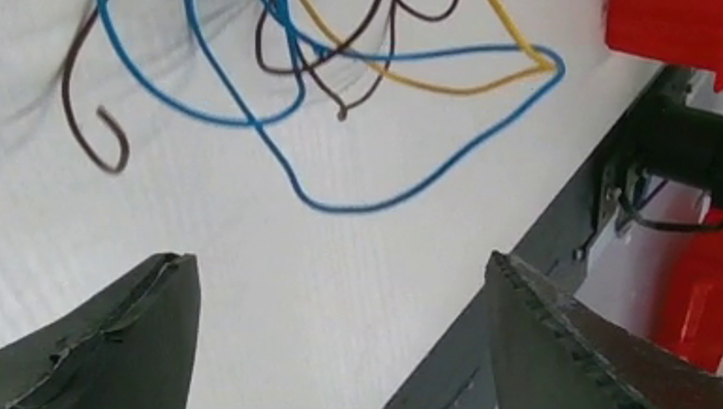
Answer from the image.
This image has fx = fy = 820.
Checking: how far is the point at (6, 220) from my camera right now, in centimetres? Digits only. 20.6
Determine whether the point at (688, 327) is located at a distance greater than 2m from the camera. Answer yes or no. no
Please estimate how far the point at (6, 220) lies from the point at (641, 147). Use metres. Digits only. 0.545
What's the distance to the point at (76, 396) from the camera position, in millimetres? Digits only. 84
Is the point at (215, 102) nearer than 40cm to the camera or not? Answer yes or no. yes
